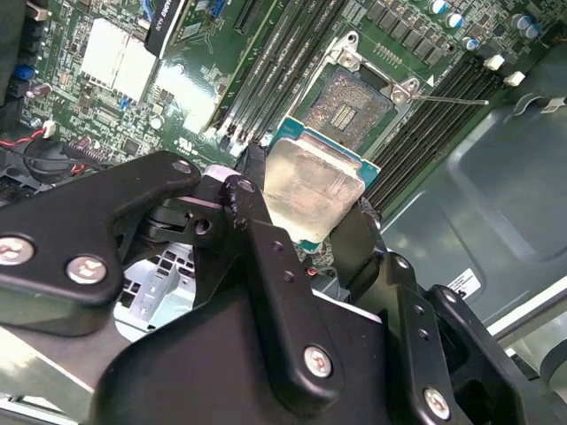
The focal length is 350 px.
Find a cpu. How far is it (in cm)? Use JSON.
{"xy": [311, 188], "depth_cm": 14.5}
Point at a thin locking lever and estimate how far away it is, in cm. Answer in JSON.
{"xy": [454, 101], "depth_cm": 25.7}
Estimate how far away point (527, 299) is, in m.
0.165
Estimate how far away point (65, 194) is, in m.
0.072
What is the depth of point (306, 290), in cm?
7.7
